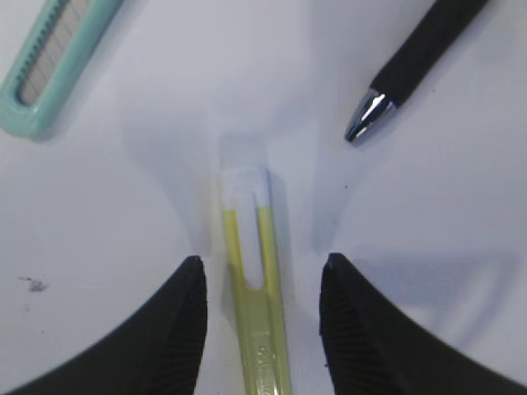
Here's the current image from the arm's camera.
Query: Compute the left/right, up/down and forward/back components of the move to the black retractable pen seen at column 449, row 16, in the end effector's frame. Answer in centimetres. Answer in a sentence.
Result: Shift 5.3 cm to the right, 6.8 cm up and 2.1 cm forward.
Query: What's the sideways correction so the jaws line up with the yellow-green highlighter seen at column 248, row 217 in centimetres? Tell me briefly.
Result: Should be 0.4 cm to the left.
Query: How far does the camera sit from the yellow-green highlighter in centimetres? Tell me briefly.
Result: About 12.0 cm.
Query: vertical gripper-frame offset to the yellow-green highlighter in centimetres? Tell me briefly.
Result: Roughly 1.4 cm up.
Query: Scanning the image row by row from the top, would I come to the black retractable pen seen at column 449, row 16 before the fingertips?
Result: Yes.
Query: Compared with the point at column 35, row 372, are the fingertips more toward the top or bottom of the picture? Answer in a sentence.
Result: The fingertips are closer to the top edge than the point at column 35, row 372.
